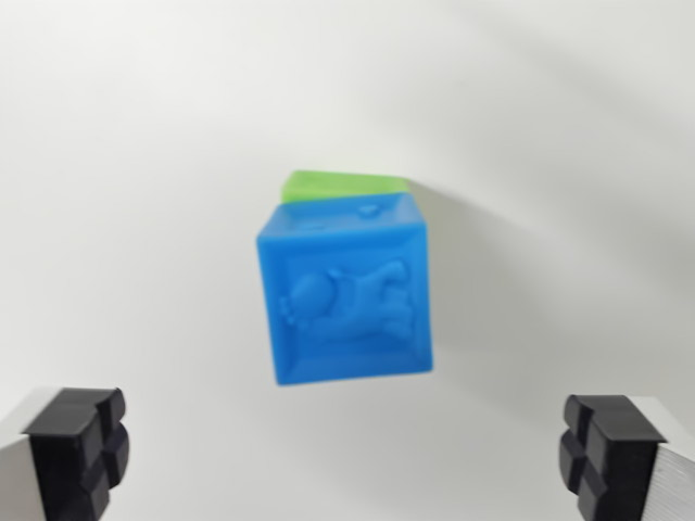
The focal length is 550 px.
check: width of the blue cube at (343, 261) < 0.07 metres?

yep

